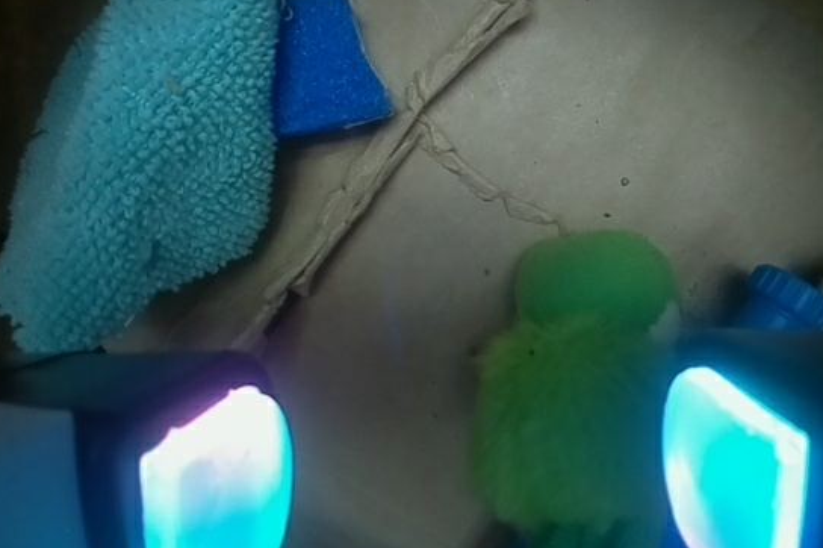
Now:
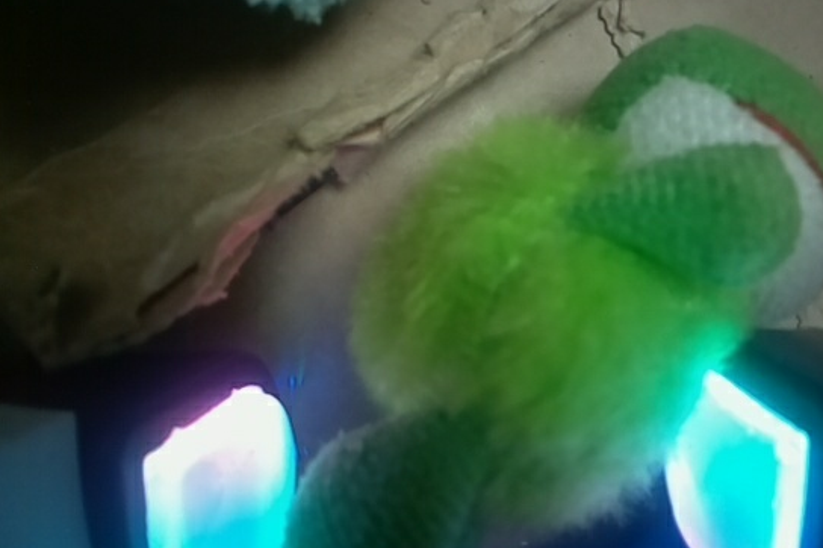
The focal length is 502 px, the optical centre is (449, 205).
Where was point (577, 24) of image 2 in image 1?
[409, 158]
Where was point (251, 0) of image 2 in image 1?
[214, 272]
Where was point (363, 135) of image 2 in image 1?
[296, 281]
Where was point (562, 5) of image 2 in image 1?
[388, 162]
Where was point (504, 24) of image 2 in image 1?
[358, 188]
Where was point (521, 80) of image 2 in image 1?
[385, 206]
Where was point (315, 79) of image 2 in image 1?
[274, 250]
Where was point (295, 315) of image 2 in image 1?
[309, 359]
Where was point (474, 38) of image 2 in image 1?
[341, 206]
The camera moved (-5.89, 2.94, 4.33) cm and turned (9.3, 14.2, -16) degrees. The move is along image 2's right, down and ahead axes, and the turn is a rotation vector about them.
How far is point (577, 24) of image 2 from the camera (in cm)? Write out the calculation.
Match in image 1: (409, 158)
Lens distortion: small
With the camera's turn undone = (409, 158) rotated by (-9.3, -14.2, 16) degrees = (284, 211)
Disparity in x = 284 − 577 = -293 px
Pixels from centre = 284 − 449 = -165 px
Depth = (focal length × move right − pixels from centre × move ahead) / disparity = (502 × (-5.89) − (-165) × 4.33) / (-293) = (-2956.78 − (-714.45)) / (-293) = -2242.33 / (-293) = 7.7 cm
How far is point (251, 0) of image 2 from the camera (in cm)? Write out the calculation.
Match in image 1: (214, 272)
Lens distortion: small
With the camera's turn undone = (214, 272) rotated by (-9.3, -14.2, 16) degrees = (5, 274)
Disparity in y = 274 − 0 = 274 px
Pixels from centre = 274 − 205 = 69 px
Depth = (focal length × move down − pixels from centre × move ahead) / disparity = (502 × 2.94 − 69 × 4.33) / 274 = (1475.88 − 298.77) / 274 = 1177.11 / 274 = 4.3 cm
